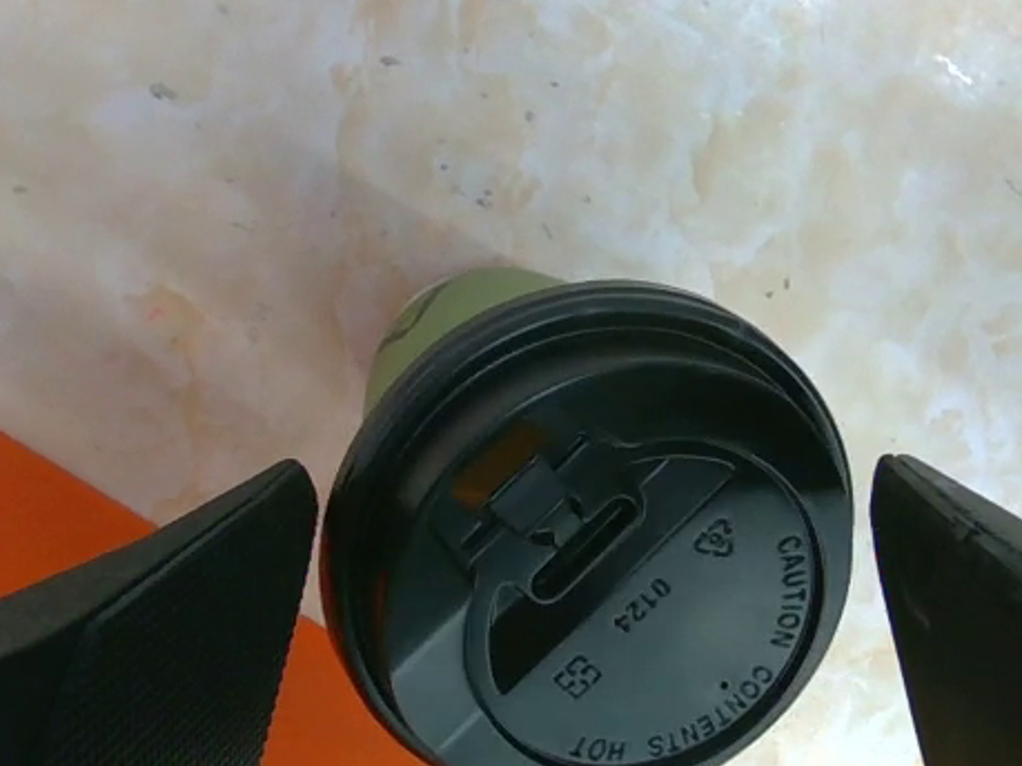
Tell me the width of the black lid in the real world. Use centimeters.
7.9
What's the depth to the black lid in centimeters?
14.0
